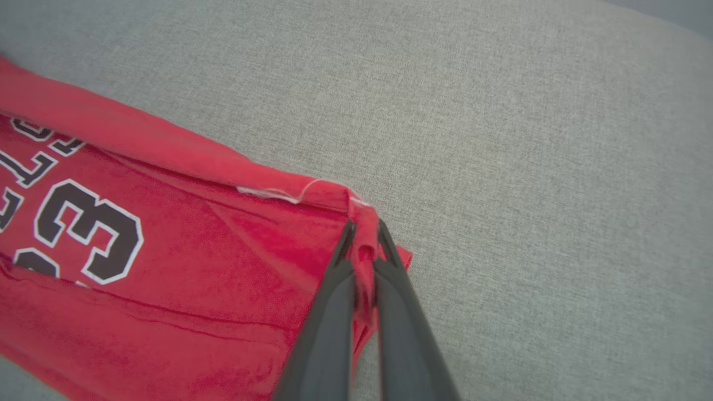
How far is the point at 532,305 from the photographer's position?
0.147 meters

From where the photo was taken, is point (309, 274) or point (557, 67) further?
point (557, 67)

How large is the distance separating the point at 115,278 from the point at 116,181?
2.42 inches

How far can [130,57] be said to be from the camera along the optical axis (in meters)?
0.207

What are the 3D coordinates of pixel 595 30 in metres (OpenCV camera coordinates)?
(0.204, -0.142, 0.221)

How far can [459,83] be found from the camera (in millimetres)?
195

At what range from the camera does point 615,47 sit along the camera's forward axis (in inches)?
8.43

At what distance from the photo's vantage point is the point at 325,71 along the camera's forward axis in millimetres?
198

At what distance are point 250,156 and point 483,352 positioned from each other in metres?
0.176

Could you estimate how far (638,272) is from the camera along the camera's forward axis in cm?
15.3

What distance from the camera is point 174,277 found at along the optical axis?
0.153 metres

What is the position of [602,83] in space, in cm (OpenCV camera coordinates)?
(18.7, -8.7, 19.8)

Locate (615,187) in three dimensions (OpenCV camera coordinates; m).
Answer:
(0.167, -0.007, 0.169)

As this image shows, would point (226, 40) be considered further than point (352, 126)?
Yes

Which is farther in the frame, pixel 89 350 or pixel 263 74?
pixel 263 74

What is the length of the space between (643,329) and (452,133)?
0.511ft

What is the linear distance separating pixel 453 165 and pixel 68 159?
0.840 feet

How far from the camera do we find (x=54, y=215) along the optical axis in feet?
0.546

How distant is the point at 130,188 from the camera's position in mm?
170

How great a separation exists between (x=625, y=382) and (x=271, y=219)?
0.211 m

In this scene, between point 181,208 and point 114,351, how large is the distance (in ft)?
0.270
